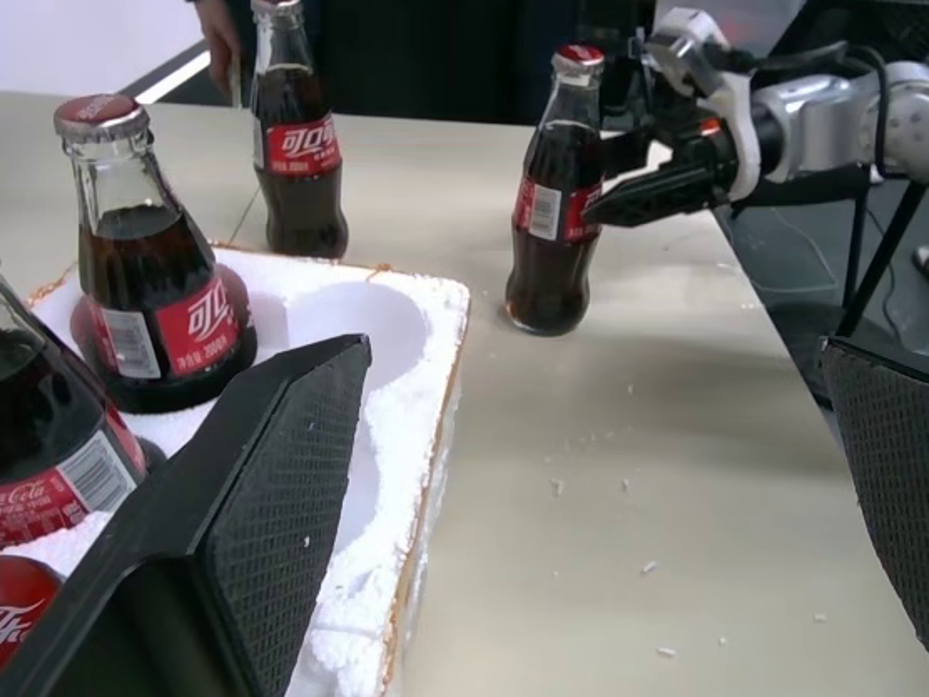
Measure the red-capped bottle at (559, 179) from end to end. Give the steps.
Actual size ≈ 17.9 cm
Edges: (546, 335), (572, 45)
Size in the image = sqrt((572 - 546)^2 + (335 - 45)^2) = 291 px
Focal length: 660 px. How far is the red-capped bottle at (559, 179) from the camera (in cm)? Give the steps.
Depth = focal length * actual size / size in the image = 660 * 17.9 / 291 = 40.6 cm
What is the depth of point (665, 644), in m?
0.280
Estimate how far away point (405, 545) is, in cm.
20.2
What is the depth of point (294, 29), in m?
0.391
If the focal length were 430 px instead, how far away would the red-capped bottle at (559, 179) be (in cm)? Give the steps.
Depth = focal length * actual size / size in the image = 430 * 17.9 / 291 = 26.5 cm
